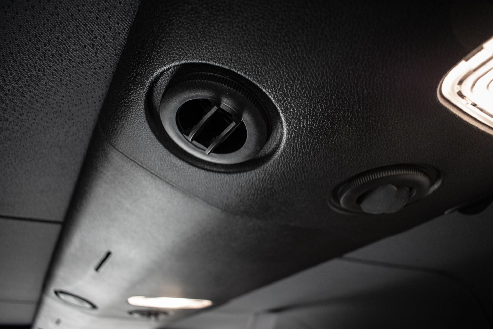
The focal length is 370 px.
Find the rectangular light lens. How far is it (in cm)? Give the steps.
Location: (168, 303)
Edge pixels: (128, 300), (211, 304)
Size in pixels = sqrt((211 - 128)^2 + (304 - 300)^2) = 83 px
Physical size ≈ 12.3 cm
Depth = focal length * physical size / size in pixels = 370 * 12.3 / 83 = 54.8 cm
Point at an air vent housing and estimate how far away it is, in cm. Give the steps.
Location: (214, 118)
Edge pixels: (164, 94), (265, 141)
Size in pixels = sqrt((265 - 164)^2 + (141 - 94)^2) = 111 px
Physical size ≈ 6.1 cm
Depth = focal length * physical size / size in pixels = 370 * 6.1 / 111 = 20.3 cm
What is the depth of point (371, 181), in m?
0.227
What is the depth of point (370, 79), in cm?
17.1
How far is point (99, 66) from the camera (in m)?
0.197
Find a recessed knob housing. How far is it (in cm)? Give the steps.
Location: (384, 190)
Edge pixels: (338, 200), (430, 180)
Size in pixels = sqrt((430 - 338)^2 + (200 - 180)^2) = 94 px
Physical size ≈ 5.9 cm
Depth = focal length * physical size / size in pixels = 370 * 5.9 / 94 = 23.2 cm
